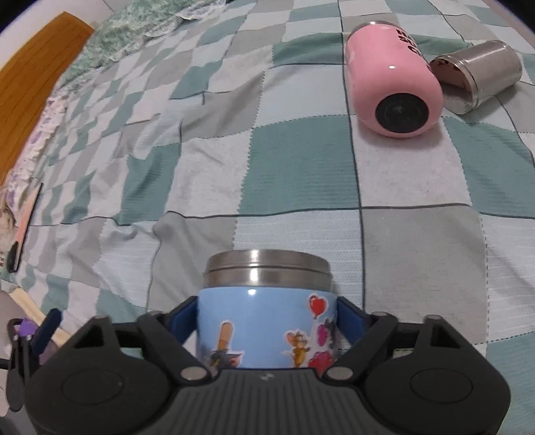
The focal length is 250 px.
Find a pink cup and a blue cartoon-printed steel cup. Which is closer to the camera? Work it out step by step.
Pink cup: at (396, 91), depth ≈ 14.0 cm
Blue cartoon-printed steel cup: at (268, 304), depth ≈ 10.1 cm
Compare the depths: 10.1 < 14.0
Closer: blue cartoon-printed steel cup
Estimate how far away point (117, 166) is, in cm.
30.4
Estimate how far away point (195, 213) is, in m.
0.23
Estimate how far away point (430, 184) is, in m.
0.16
